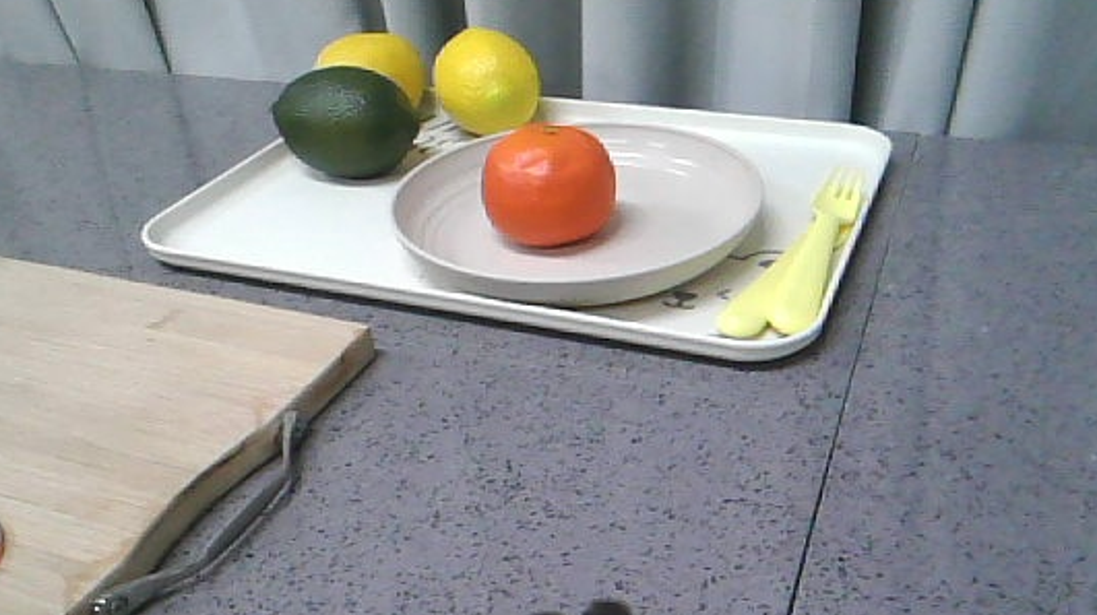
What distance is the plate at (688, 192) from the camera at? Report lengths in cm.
Its depth is about 58.4 cm.
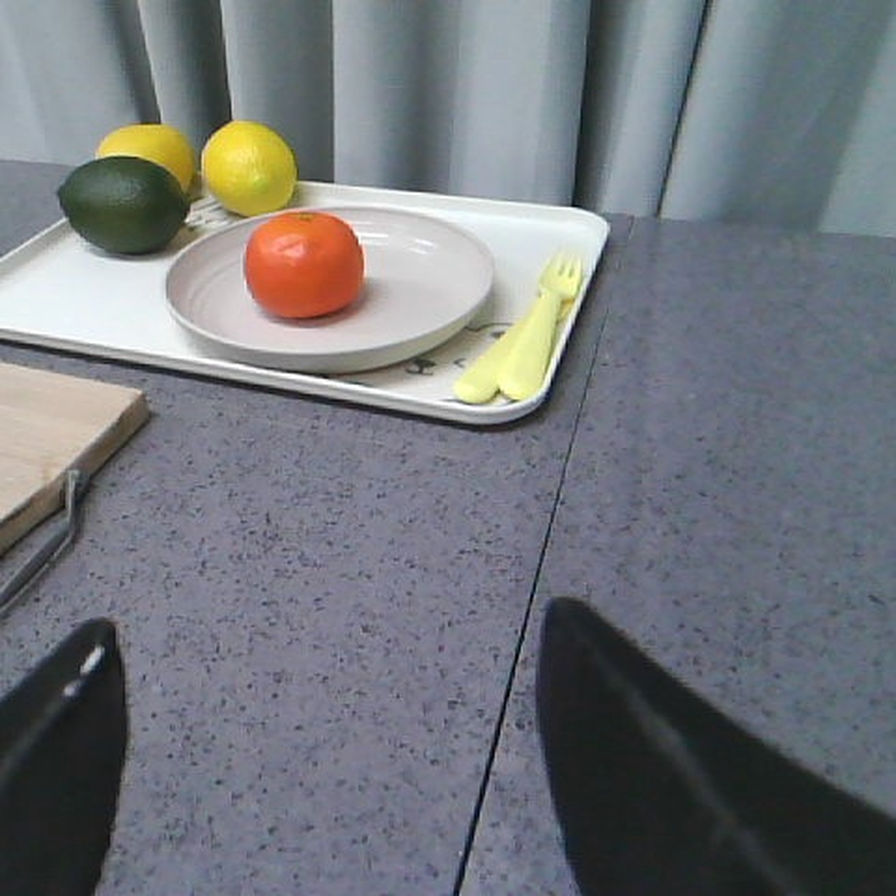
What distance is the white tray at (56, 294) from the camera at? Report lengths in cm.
Its depth is about 61.0 cm.
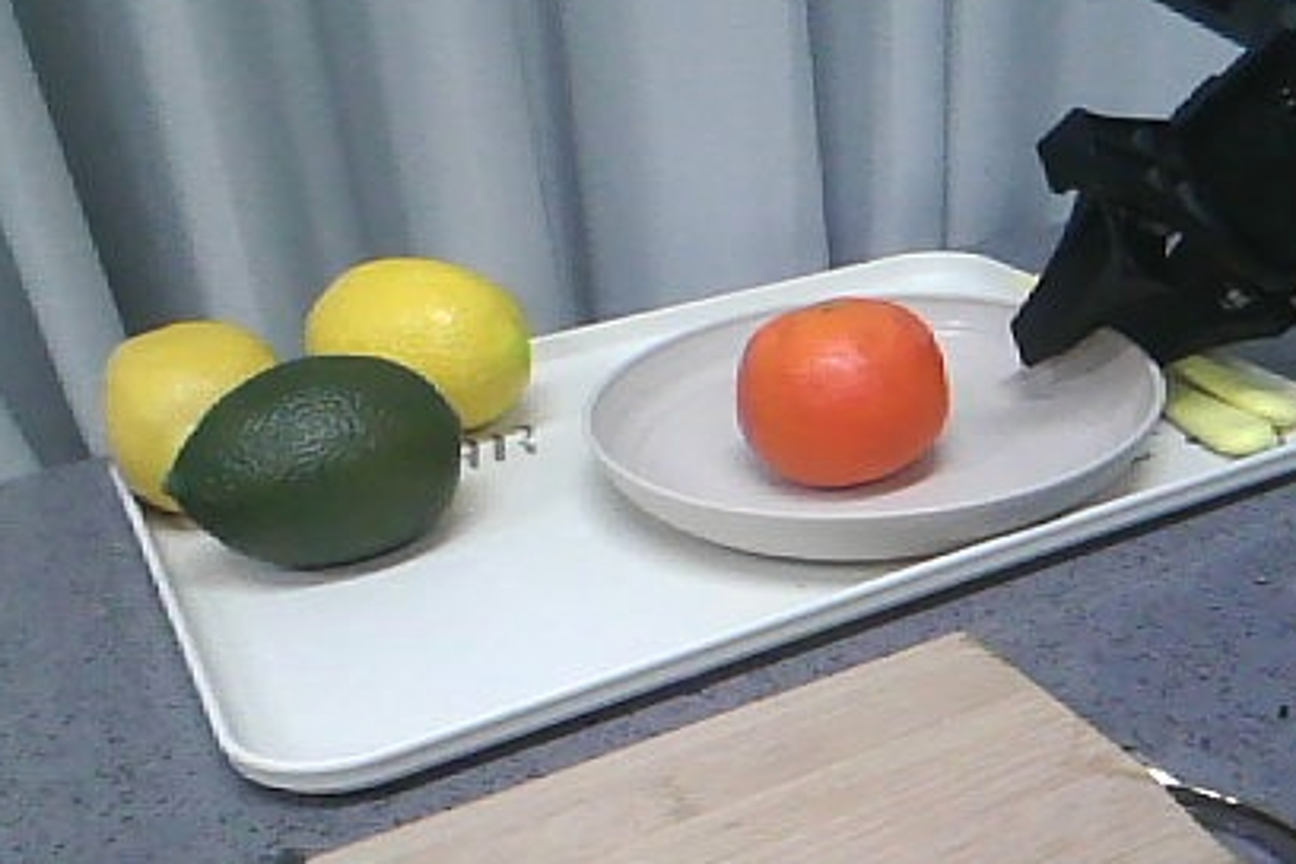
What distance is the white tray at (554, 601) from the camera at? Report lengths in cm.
Its depth is about 47.1 cm.
